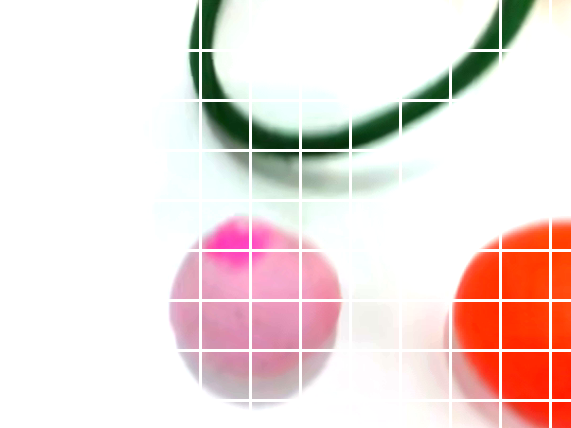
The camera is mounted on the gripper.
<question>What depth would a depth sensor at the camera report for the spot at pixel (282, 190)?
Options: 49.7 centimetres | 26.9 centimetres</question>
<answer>26.9 centimetres</answer>
